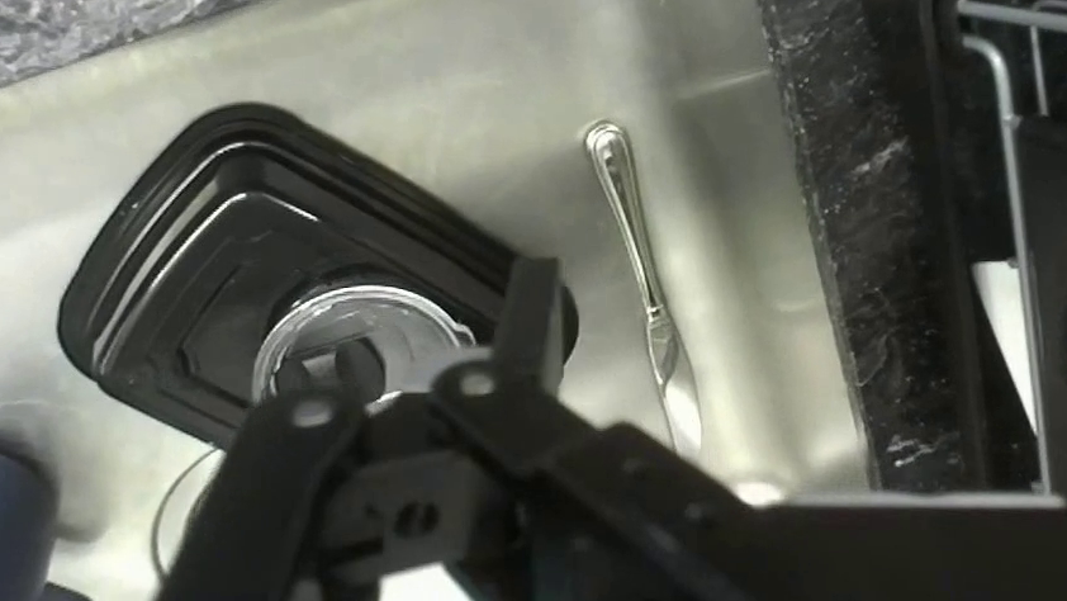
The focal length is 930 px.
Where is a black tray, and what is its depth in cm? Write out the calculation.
Location: (260, 214)
Endpoints: (208, 442), (367, 157)
Size in pixels = √((367 - 208)² + (442 - 157)²) = 326 px
Real size ≈ 13.9 cm
Depth = focal length × real size / size in pixels = 930 × 13.9 / 326 = 39.7 cm
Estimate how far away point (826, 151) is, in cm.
34.9
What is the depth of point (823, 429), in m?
0.49
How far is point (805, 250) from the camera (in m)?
0.39
